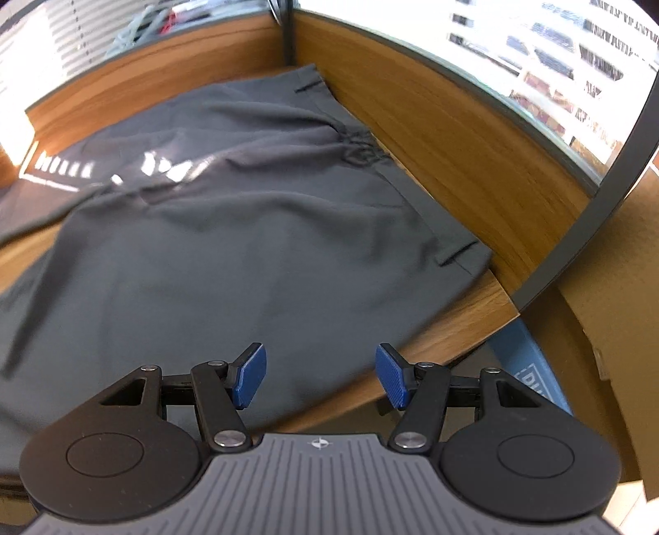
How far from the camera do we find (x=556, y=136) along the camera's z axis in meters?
0.130

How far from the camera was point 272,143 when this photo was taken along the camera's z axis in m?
0.317

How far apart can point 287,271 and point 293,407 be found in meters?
0.103

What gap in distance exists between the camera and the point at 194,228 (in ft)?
0.884

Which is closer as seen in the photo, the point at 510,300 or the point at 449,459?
the point at 449,459

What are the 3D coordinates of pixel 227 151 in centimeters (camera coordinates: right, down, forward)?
(-10.1, -13.4, 30.9)

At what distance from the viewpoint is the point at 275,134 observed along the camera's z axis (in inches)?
13.36

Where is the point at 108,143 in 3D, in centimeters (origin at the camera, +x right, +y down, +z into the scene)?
(-35.2, -21.7, 39.0)

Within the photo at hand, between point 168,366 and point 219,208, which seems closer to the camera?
point 168,366

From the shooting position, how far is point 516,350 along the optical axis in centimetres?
25.1

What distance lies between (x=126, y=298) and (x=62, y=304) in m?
0.092

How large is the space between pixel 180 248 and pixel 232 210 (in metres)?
0.060

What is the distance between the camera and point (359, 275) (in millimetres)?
235

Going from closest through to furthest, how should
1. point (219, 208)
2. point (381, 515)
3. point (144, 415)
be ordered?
point (381, 515) < point (144, 415) < point (219, 208)

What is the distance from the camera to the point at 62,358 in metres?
0.201

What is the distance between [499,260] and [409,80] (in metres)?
0.181

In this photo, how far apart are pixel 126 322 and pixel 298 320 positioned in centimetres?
14.8

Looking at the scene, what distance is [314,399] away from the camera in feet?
0.619

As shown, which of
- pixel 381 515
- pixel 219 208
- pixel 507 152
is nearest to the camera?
pixel 381 515

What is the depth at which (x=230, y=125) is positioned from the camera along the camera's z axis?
36.2cm

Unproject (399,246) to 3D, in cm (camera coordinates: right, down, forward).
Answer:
(6.4, -2.2, 24.7)

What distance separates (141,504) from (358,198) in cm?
27.5

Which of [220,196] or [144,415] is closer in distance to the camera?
[144,415]
